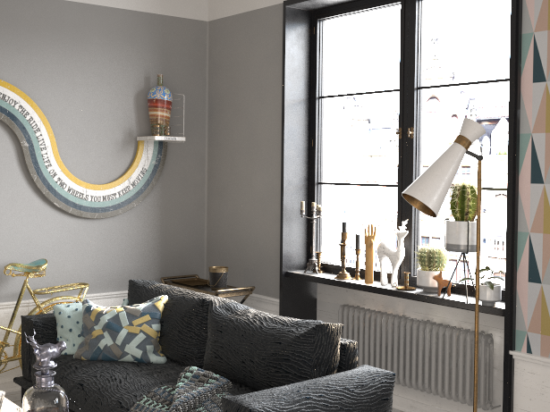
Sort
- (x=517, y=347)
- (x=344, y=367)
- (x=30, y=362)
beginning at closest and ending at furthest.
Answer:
(x=344, y=367) < (x=517, y=347) < (x=30, y=362)

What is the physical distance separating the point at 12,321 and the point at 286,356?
2.18 m

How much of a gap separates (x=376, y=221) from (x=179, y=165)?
137ft

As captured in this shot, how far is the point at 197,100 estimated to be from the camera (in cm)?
604

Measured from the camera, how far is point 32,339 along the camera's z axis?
2.70 metres

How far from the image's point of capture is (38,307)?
5.09 meters

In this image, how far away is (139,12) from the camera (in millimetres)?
5687

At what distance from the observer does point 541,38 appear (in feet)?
12.6

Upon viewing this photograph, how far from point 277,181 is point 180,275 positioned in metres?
1.13

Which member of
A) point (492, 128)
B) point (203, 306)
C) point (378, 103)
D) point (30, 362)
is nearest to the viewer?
point (203, 306)

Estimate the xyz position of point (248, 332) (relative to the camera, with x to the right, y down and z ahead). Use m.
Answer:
(-0.13, 0.62, 3.89)

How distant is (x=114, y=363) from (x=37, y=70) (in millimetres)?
2107

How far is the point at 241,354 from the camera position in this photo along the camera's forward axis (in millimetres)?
3848

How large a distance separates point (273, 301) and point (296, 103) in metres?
1.37

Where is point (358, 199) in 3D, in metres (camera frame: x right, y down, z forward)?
(5.06, -0.39, 48.36)

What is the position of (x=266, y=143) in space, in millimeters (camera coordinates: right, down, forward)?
(-64, -439, 5537)

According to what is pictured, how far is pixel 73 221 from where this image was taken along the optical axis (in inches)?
214

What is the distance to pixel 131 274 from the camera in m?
5.75

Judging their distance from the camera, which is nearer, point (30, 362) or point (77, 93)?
point (30, 362)

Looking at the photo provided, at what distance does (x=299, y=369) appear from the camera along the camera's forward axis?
11.9 ft

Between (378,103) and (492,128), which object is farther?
(378,103)

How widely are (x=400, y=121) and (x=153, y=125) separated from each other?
1790mm
